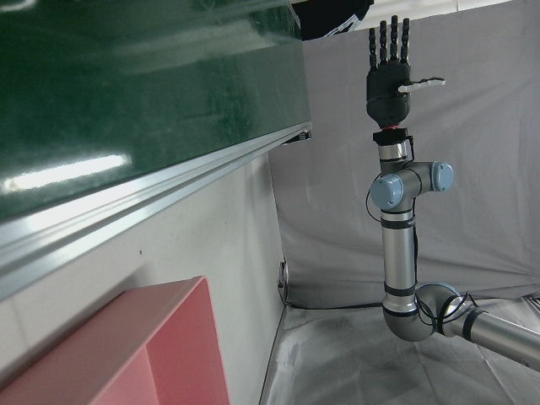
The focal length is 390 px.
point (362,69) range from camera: 1.3m
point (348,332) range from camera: 1.3m
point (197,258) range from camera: 0.7m
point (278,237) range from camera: 1.5m
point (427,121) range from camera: 1.3m
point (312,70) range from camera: 1.4m
